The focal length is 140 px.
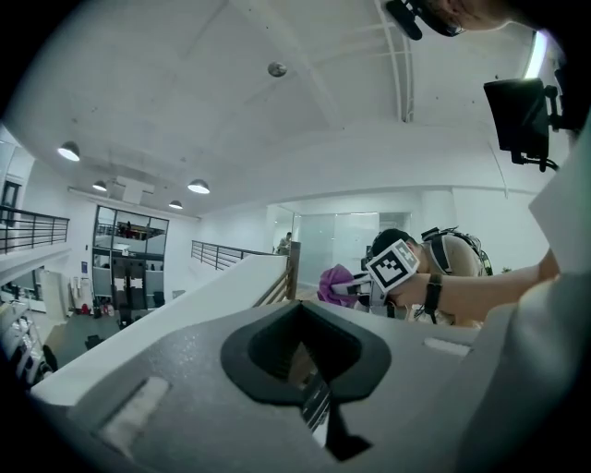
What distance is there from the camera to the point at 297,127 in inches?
96.36

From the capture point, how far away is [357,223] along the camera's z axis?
12.315 ft

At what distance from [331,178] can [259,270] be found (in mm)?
1900

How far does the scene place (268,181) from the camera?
307.1cm

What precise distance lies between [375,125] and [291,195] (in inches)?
79.72

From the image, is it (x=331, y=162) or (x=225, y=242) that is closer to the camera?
(x=331, y=162)

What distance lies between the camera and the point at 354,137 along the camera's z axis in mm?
2076

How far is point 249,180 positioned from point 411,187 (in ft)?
11.513

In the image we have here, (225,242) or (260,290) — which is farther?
(225,242)

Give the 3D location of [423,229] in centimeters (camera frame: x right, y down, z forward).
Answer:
(294.8, -9.9, 259.2)

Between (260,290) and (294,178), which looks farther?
(294,178)

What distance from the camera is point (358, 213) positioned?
3767 millimetres

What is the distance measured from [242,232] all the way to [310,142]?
9.849ft

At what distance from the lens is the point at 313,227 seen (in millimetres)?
4490

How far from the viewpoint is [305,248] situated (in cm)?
453.8

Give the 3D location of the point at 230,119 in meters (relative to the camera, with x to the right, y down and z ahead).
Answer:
(-1.363, -2.348, 2.224)

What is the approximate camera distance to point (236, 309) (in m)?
1.647

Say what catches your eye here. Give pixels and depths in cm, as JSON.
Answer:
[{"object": "cloth", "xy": [334, 282], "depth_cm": 31.4}]
